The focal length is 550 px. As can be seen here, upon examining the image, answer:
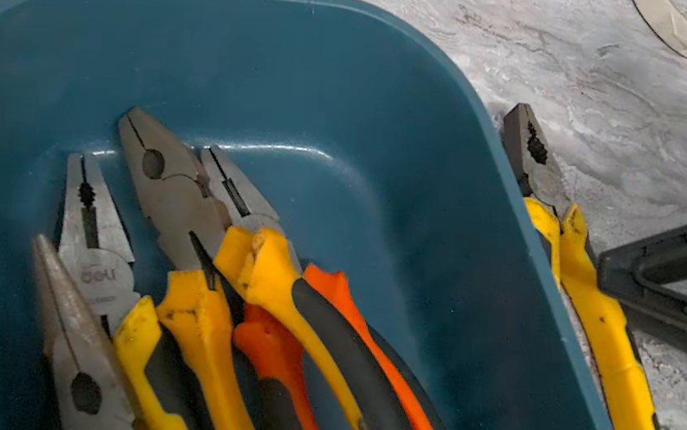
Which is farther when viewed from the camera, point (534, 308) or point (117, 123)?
point (117, 123)

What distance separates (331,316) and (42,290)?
0.08 metres

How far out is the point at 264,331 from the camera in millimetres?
173

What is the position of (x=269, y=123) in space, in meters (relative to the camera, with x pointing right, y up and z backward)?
(-0.030, 0.033, -0.220)

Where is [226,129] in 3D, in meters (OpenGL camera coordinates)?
(-0.046, 0.030, -0.217)

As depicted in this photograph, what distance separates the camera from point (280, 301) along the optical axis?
0.534 ft

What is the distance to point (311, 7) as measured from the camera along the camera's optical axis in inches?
7.37

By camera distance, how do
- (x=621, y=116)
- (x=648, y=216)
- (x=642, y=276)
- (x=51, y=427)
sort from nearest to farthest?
(x=51, y=427) → (x=642, y=276) → (x=648, y=216) → (x=621, y=116)

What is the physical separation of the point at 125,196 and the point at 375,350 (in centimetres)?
10.2

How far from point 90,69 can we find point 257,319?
0.299ft

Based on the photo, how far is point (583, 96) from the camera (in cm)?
33.2

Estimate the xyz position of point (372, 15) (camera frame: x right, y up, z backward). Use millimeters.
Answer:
(9, 61, -192)

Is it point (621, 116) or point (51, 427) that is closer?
point (51, 427)

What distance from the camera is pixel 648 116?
345 mm

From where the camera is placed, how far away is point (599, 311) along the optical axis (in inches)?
9.53

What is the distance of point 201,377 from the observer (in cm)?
16.2

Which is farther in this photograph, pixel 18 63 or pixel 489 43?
pixel 489 43

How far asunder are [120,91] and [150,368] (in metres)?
0.09

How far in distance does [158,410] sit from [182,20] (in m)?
0.11

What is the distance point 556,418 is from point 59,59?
0.18 metres

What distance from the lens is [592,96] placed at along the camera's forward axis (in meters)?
0.33

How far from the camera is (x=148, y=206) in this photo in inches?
7.25

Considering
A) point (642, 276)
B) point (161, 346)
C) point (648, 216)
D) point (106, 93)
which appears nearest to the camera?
point (161, 346)
